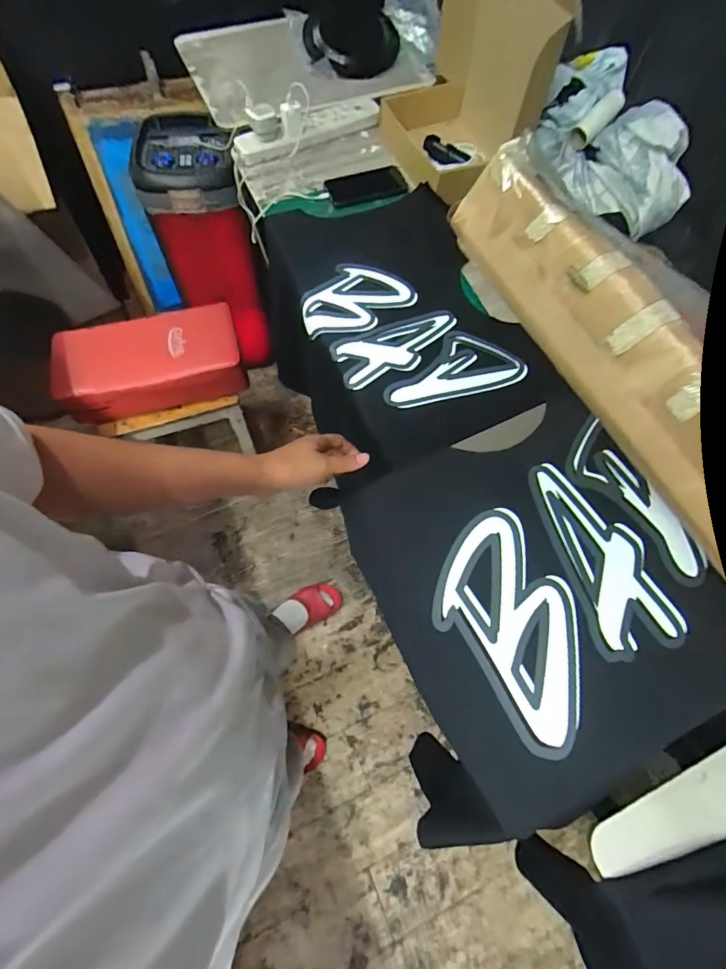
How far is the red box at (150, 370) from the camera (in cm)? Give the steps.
Opposite edges: (50, 384), (239, 349)
True span ≈ 45.0 cm
Span in the image = √((239 - 50)² + (384 - 349)²) = 192 px
Focal length ≈ 450 px
Depth = focal length · true span / span in the image = 450 · 45.0 / 192 = 105.5 cm
